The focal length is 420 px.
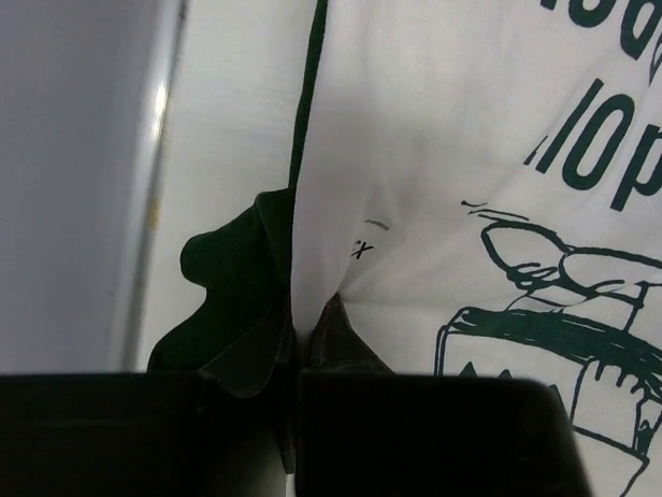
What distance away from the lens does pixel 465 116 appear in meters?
0.174

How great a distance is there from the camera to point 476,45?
0.551 feet

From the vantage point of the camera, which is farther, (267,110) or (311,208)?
(267,110)

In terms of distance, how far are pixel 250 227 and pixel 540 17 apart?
0.139 m

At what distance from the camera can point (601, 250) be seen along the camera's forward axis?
189mm

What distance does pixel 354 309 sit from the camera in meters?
0.188

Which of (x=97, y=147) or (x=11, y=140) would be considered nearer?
(x=11, y=140)

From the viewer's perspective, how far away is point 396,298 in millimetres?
192

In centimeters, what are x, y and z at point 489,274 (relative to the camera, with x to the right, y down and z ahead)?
(7.3, 1.2, 19.4)

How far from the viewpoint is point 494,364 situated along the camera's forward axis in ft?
0.651

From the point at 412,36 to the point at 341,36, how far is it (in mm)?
31

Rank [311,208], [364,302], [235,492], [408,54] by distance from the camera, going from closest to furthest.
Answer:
1. [235,492]
2. [311,208]
3. [408,54]
4. [364,302]

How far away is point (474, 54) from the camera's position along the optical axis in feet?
0.554

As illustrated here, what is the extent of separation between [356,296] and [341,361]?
9.8cm

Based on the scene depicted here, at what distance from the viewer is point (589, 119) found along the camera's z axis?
0.584 feet

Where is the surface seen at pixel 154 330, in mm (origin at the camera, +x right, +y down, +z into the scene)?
(-91, 42, 214)

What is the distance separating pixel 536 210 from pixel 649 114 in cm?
5.8

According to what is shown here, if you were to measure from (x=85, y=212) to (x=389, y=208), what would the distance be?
0.159 meters

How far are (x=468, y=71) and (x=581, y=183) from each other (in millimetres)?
71

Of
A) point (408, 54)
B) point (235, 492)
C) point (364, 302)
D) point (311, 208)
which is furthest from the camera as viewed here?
point (364, 302)

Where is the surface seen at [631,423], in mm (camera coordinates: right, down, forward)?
(143, 83, 199)

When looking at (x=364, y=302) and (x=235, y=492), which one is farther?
(x=364, y=302)

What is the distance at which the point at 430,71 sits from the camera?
16.8cm
